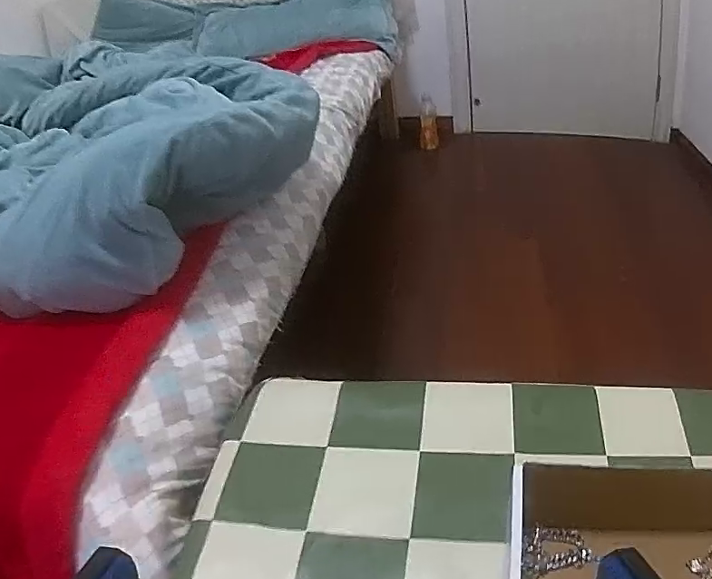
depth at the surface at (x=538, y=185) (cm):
182
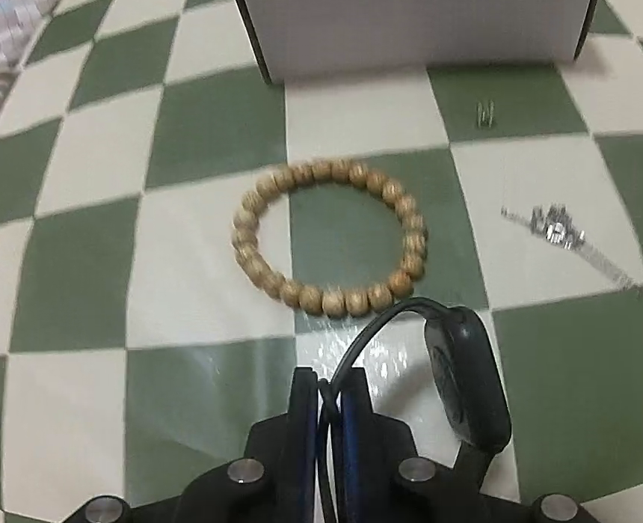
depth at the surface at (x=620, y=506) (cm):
13
